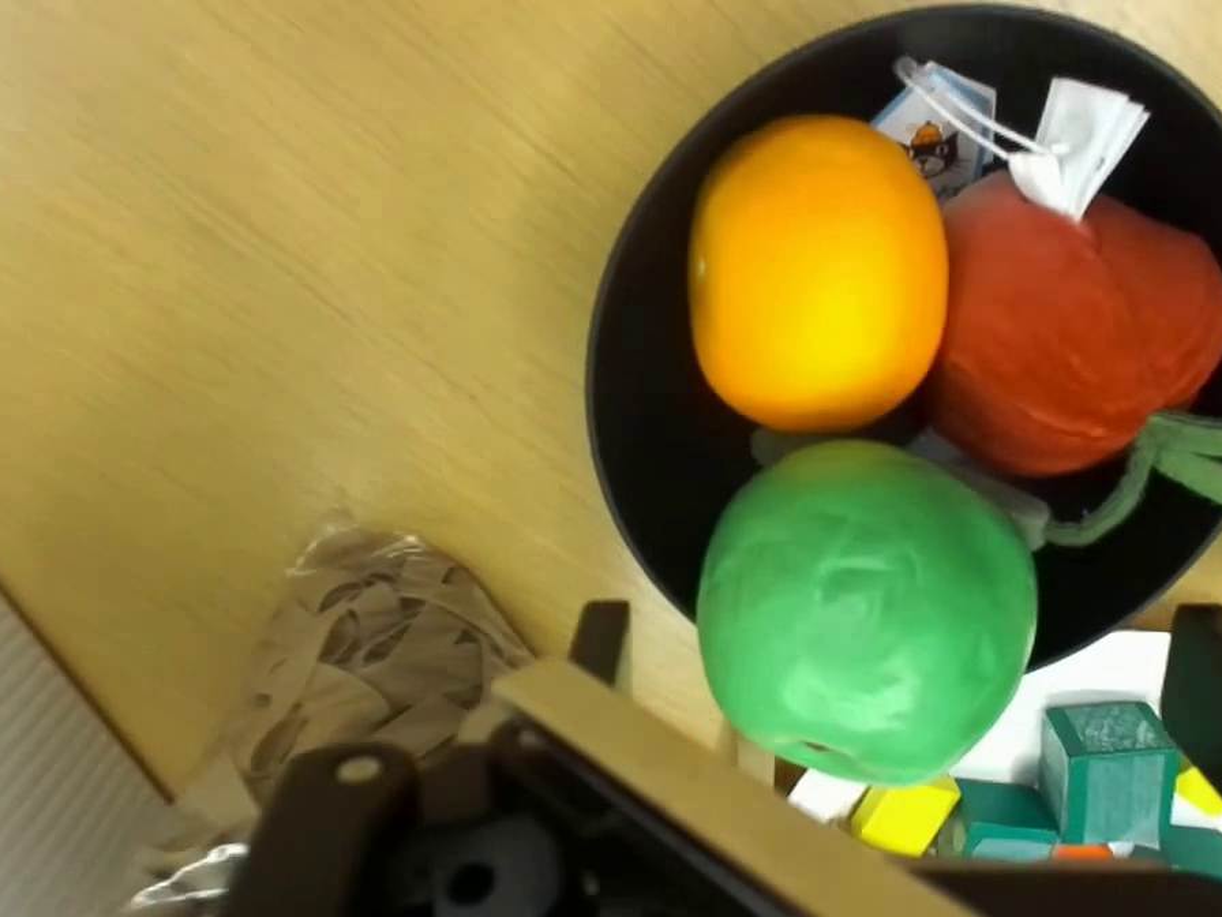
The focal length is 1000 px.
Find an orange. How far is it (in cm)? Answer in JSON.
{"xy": [818, 274], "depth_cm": 21.8}
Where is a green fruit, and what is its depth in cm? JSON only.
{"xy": [868, 616], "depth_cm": 19.9}
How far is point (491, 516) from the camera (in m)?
0.32
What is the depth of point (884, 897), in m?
0.08
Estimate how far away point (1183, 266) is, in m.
0.23
